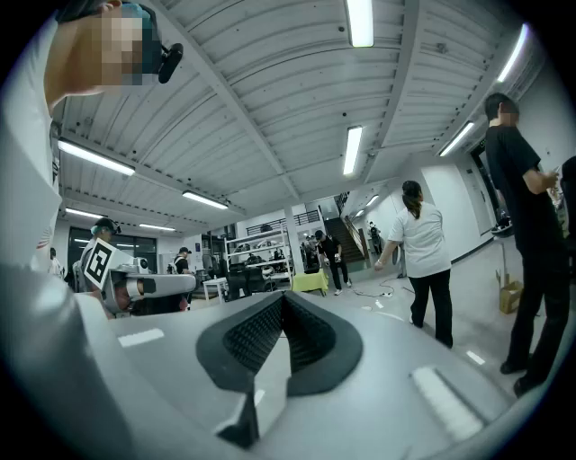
The range from the camera to the point at (383,289) is 2.44 m.
The range from the camera to the point at (213,225) is 5.33 m.
Looking through the camera, the point at (202,131) is about 1.58 m away.
Of the point at (353,291) and the point at (400,185), the one sitting further away is the point at (400,185).
Between the point at (222,196) and the point at (301,191), the one lying at greater depth is the point at (301,191).
Going straight from the point at (383,289) to the point at (213,225) covers 6.07 m.
